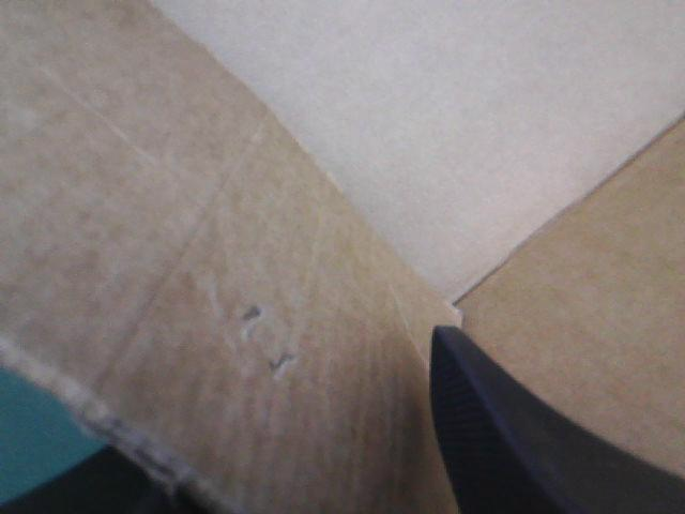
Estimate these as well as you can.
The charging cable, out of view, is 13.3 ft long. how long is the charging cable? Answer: The charging cable is 13.3 ft long.
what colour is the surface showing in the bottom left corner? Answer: teal
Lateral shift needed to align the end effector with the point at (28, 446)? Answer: Left by 4.4 inches.
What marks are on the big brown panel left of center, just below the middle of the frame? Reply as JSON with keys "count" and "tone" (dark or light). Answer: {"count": 2, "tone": "dark"}
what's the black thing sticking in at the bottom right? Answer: probably a gripper finger
